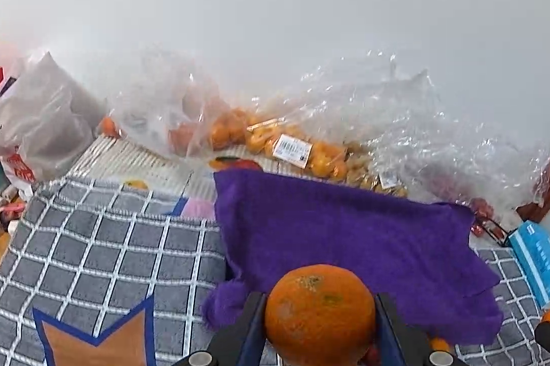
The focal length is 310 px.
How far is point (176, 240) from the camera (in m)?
0.311
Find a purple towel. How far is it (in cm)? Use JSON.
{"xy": [409, 250], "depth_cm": 41.4}
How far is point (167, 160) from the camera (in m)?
0.401
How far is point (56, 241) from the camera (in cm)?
24.5
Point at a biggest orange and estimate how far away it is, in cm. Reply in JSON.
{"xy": [320, 309], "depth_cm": 9.6}
